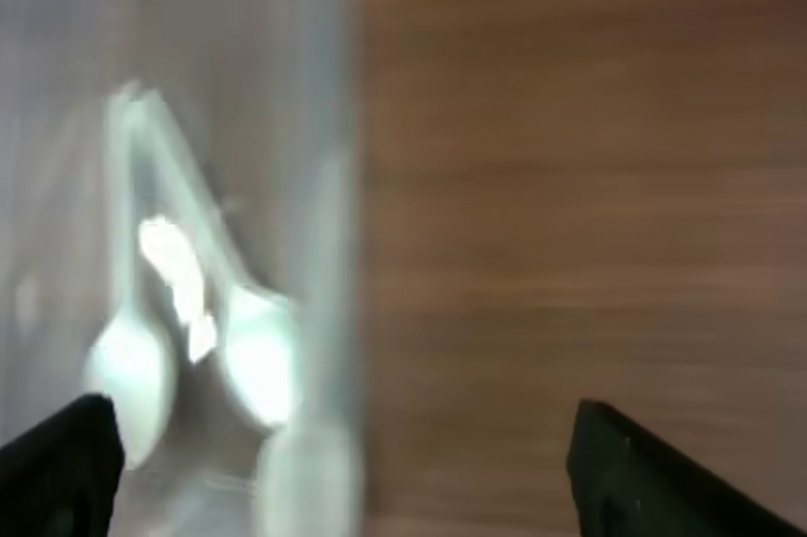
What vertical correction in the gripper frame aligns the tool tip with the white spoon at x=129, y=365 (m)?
Down by 0.108 metres
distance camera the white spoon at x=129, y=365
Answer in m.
0.273 metres
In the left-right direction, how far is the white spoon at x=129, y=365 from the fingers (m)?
Left by 0.095 metres
